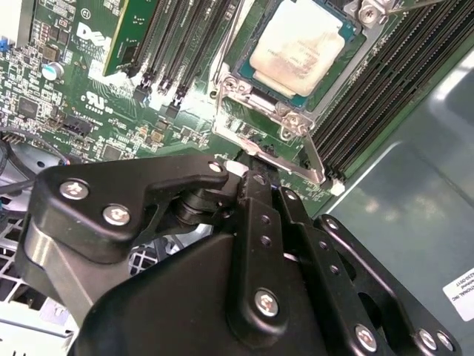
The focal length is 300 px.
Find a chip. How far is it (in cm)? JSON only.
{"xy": [27, 107], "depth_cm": 18.8}
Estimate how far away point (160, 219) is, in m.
0.102
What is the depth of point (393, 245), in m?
0.167
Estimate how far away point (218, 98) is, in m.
0.184
